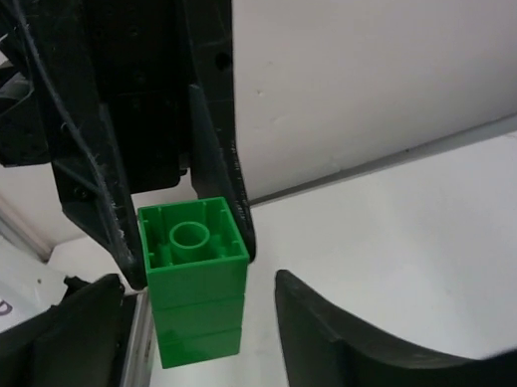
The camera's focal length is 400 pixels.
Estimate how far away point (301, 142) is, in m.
0.717
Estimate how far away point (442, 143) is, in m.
0.709
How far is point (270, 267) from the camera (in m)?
0.600
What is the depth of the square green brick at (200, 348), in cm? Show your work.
Physical span: about 3.1 cm
Opposite edges: (160, 356), (239, 342)
Apparent span = sqrt((239 - 160)^2 + (356 - 342)^2) = 80 px
Distance from the camera = focal length * physical span / apparent span = 400 * 3.1 / 80 = 15.5 cm
